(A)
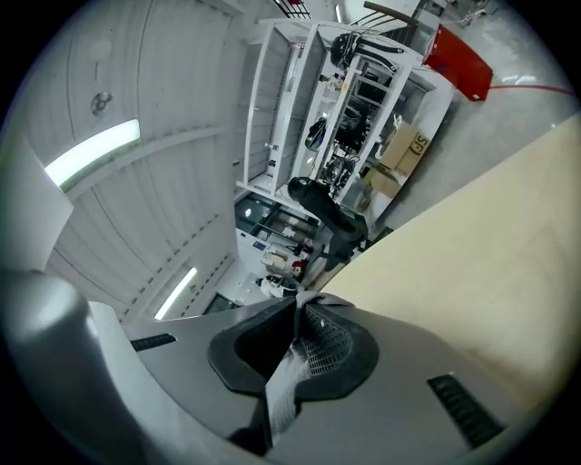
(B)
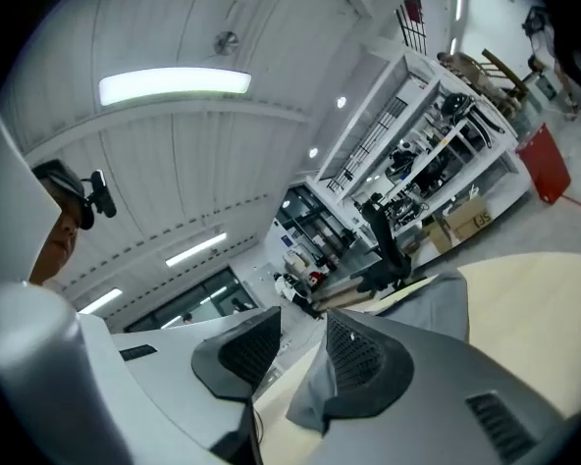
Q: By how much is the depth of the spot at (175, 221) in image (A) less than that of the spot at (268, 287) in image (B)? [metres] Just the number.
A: 1.85
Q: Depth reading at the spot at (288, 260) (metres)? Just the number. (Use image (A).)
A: 4.50
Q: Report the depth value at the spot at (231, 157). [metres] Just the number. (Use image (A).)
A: 2.20
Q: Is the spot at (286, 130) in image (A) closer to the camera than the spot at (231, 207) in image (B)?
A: yes
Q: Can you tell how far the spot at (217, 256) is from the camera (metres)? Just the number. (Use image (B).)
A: 4.02
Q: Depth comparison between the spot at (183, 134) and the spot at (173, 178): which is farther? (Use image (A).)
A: spot at (173, 178)
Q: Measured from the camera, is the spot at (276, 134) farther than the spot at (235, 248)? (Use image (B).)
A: no
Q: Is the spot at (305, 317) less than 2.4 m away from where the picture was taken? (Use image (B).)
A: no
